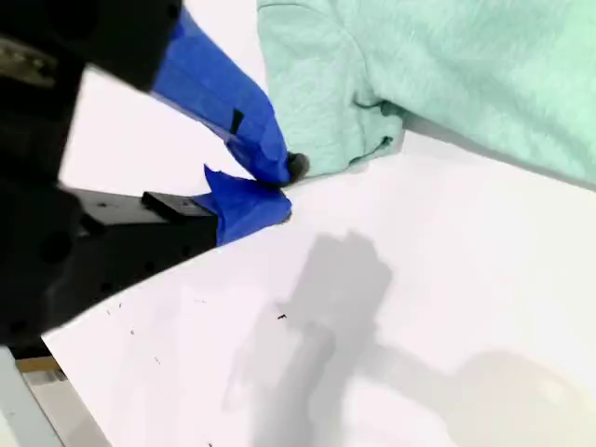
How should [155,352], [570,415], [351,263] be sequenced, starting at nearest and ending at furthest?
[570,415]
[351,263]
[155,352]

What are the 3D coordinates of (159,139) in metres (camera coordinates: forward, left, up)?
(0.238, 0.092, 0.058)

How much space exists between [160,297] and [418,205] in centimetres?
16.1

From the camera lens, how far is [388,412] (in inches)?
5.29

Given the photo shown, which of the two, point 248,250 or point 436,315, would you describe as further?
point 248,250

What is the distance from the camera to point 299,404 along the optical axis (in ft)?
0.514

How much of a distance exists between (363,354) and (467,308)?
4.3cm

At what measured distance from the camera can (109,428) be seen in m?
0.233

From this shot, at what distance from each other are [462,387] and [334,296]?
0.187ft

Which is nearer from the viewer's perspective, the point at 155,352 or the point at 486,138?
the point at 486,138

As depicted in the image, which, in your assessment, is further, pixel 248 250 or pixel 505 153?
pixel 248 250

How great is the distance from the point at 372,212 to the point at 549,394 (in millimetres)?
83

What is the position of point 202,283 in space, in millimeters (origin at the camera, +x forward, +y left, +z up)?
(203, 55, -31)

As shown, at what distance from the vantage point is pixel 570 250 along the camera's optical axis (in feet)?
0.362

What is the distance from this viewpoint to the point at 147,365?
22.0cm

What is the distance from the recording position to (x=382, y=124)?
5.95 inches

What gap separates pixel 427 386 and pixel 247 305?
0.298 feet

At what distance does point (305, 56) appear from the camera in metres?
0.171

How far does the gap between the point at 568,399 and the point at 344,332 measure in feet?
0.245

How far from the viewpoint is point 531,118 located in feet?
0.386

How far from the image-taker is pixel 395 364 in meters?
0.135

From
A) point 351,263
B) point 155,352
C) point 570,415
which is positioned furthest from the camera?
point 155,352

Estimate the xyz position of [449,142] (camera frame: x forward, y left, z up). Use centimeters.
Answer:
(13.8, -5.6, 3.2)
